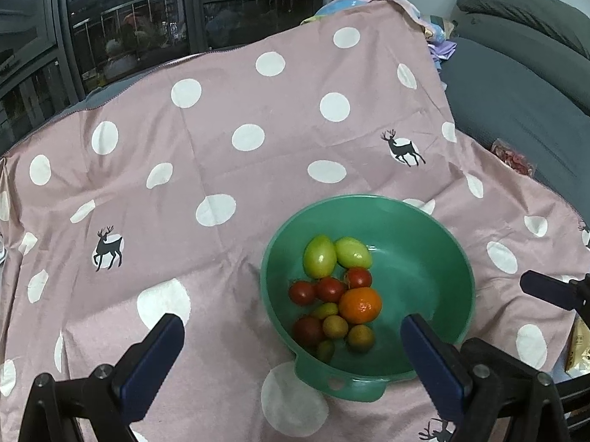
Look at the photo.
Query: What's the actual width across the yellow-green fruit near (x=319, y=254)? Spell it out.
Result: Four centimetres
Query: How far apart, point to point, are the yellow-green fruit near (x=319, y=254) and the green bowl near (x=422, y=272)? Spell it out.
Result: Thirteen centimetres
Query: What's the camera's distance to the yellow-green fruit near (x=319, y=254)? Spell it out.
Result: Twenty-nine centimetres
